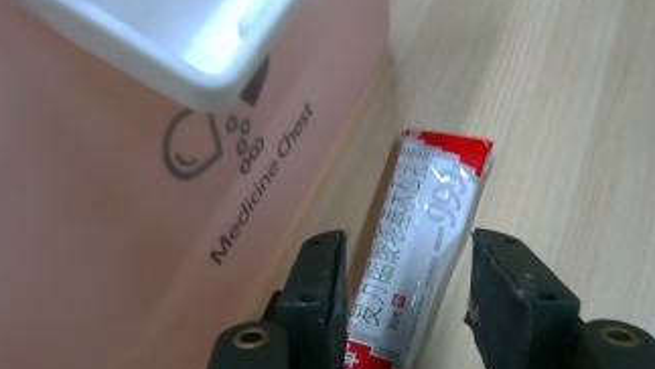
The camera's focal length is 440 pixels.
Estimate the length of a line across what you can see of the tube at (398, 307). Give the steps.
Physical size: about 2.1 cm
Edges: (357, 294), (427, 317)
Apparent size = sqrt((427 - 357)^2 + (317 - 294)^2) = 74 px
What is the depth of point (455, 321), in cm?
13.9
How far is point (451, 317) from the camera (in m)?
0.140
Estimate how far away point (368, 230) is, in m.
0.156
